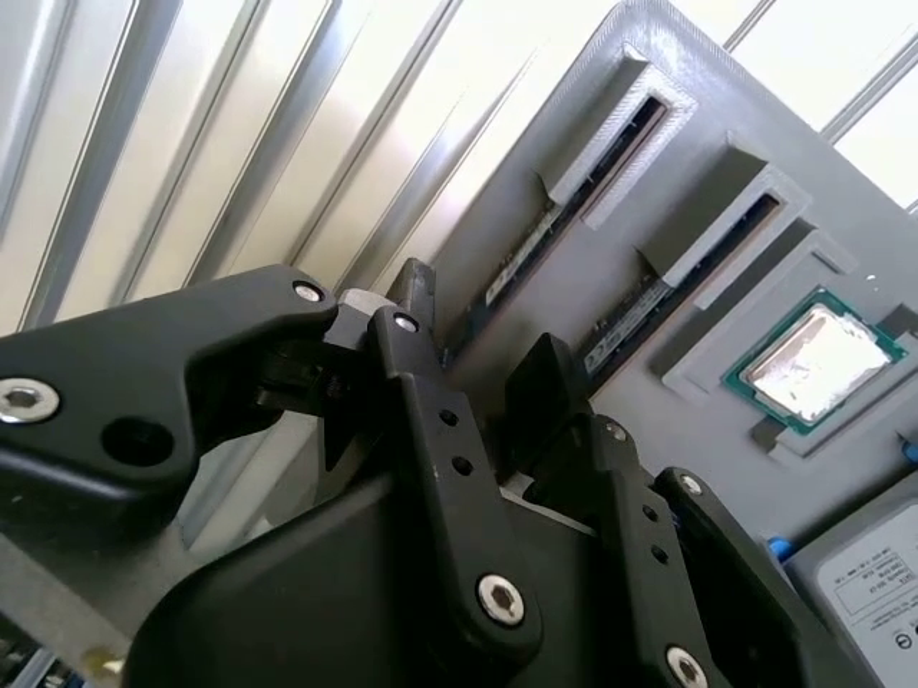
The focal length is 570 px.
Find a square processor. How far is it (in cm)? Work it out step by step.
Pixel: (821, 354)
Edges: (762, 408), (863, 321)
Apparent span = sqrt((863 - 762)^2 + (408 - 321)^2) = 133 px
Real span ≈ 3.6 cm
Distance = focal length * real span / apparent span = 570 * 3.6 / 133 = 15.4 cm
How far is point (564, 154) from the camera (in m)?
0.139
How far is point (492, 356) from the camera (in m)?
0.176
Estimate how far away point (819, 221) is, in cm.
15.2
